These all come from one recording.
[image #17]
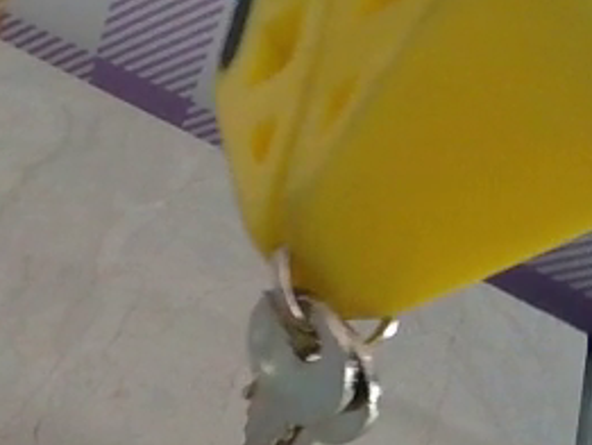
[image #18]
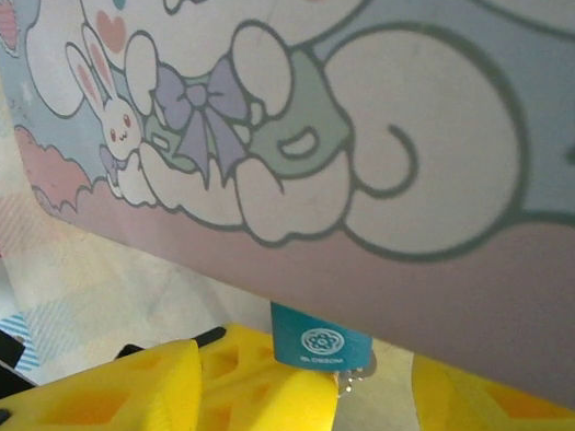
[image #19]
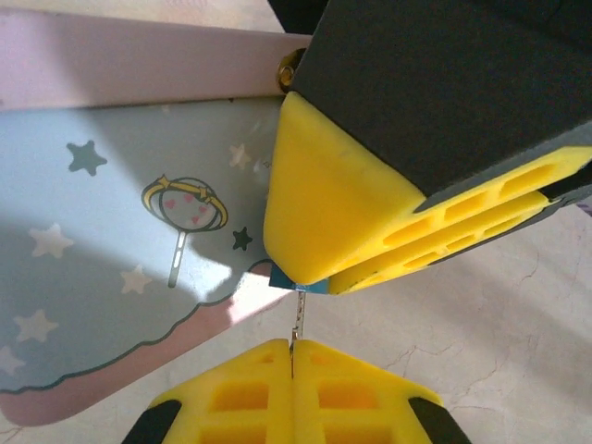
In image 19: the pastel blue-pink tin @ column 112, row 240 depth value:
3 inches
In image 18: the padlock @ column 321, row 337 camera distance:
4 inches
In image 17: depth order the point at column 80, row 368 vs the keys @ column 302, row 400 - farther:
The point at column 80, row 368
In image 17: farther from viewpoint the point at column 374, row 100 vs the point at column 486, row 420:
The point at column 486, row 420
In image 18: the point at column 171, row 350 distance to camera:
3 inches
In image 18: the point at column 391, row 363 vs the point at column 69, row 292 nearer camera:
The point at column 391, row 363
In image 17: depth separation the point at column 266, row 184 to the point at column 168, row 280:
16 inches
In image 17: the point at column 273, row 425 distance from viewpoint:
4 inches
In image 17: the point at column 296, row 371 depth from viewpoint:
3 inches
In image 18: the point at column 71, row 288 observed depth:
16 inches
